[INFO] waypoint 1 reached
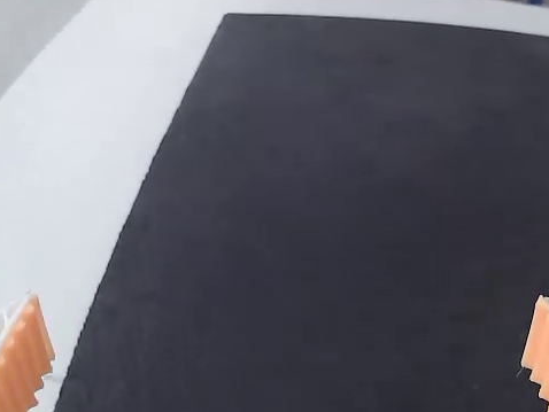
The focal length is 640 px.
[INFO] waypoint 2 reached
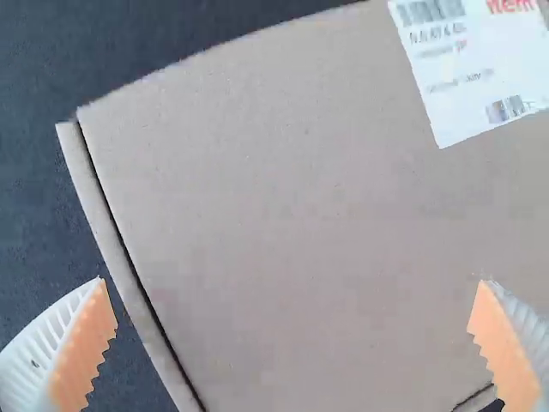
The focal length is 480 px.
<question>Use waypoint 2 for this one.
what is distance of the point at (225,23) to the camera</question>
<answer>The range from the camera to the point at (225,23) is 21.1 centimeters.</answer>
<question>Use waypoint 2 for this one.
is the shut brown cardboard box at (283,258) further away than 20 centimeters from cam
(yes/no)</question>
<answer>no</answer>
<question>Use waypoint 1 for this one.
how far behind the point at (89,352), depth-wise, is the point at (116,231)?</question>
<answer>The point at (116,231) is farther from the camera than the point at (89,352) by 10.5 centimeters.</answer>
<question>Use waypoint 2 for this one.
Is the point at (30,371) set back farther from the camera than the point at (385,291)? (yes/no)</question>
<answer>no</answer>
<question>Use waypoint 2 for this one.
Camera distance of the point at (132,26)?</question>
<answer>The estimated depth of the point at (132,26) from the camera is 20.2 centimeters.</answer>
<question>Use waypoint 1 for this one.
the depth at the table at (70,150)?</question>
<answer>The camera sees the table at (70,150) at a depth of 63.0 centimeters.</answer>
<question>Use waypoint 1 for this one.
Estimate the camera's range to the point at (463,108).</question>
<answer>The distance from the camera to the point at (463,108) is 66.7 centimeters.</answer>
